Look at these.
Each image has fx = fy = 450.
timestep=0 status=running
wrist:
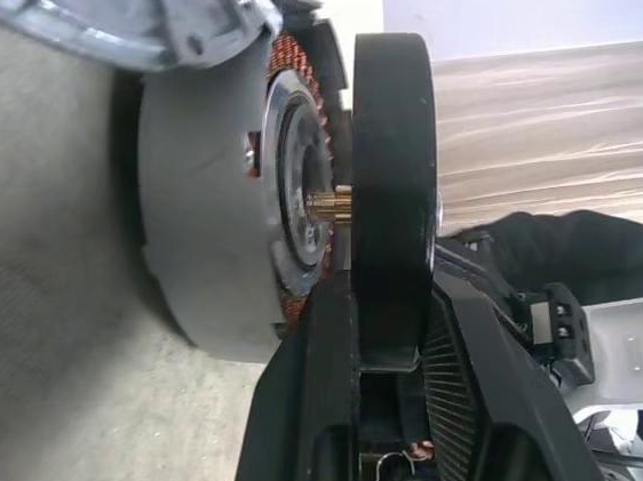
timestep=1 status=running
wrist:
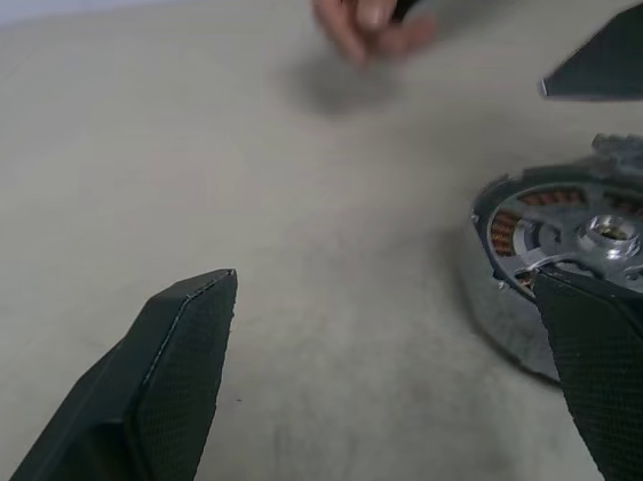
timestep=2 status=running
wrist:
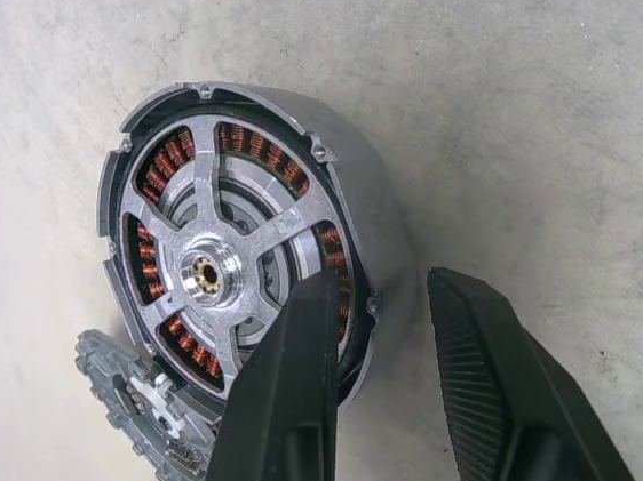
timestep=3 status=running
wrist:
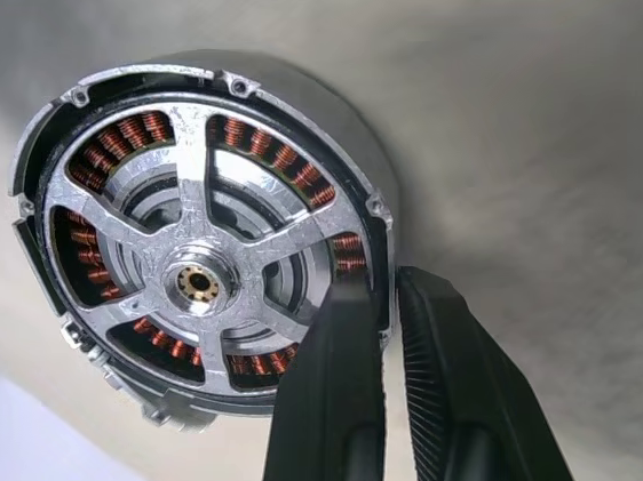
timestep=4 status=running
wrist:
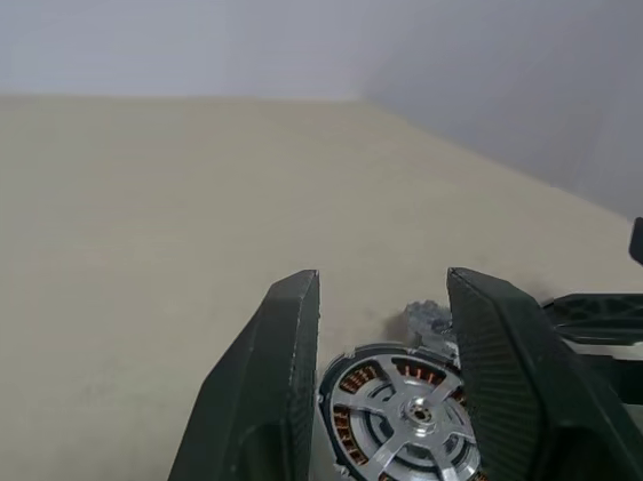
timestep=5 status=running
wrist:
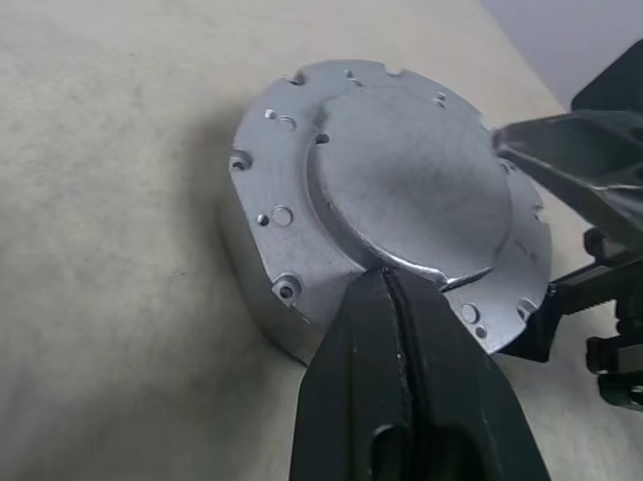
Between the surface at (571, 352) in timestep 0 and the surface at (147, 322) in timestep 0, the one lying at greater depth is the surface at (571, 352) in timestep 0.
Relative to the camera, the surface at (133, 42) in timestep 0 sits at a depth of 6 centimetres.
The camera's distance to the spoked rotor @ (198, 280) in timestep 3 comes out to 11 centimetres.
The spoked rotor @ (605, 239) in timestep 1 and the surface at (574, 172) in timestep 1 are 5 centimetres apart.
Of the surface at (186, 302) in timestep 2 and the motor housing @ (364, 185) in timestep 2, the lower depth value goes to the motor housing @ (364, 185) in timestep 2.
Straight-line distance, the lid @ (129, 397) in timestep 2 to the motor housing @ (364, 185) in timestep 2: 13 centimetres.
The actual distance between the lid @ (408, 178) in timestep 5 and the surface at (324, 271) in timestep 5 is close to 4 centimetres.
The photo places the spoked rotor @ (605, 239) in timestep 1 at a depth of 16 centimetres.
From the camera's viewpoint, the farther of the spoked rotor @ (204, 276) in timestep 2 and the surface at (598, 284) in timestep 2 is the spoked rotor @ (204, 276) in timestep 2.
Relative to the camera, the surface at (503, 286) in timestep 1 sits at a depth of 16 centimetres.
